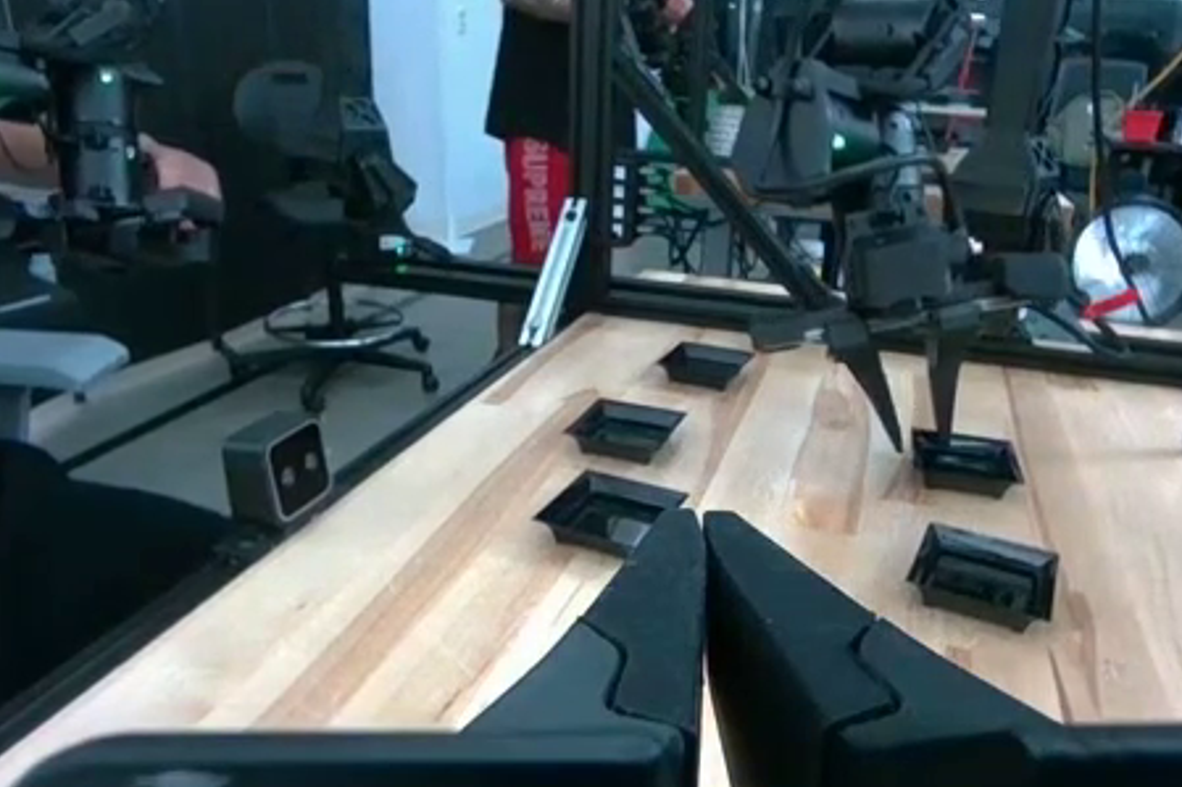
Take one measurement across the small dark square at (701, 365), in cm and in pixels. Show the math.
Real size: about 5.9 cm
Edges: (664, 360), (737, 370)
Size in pixels = sqrt((737 - 664)^2 + (370 - 360)^2) = 74 px
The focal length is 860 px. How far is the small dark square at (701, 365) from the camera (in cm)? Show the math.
Distance from the camera = focal length * real size / size in pixels = 860 * 5.9 / 74 = 68.6 cm
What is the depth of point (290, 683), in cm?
33.1
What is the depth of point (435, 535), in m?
0.440
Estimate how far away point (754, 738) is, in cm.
8.0
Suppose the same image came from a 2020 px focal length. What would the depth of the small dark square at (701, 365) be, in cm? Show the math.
Distance from the camera = focal length * real size / size in pixels = 2020 * 5.9 / 74 = 161.1 cm
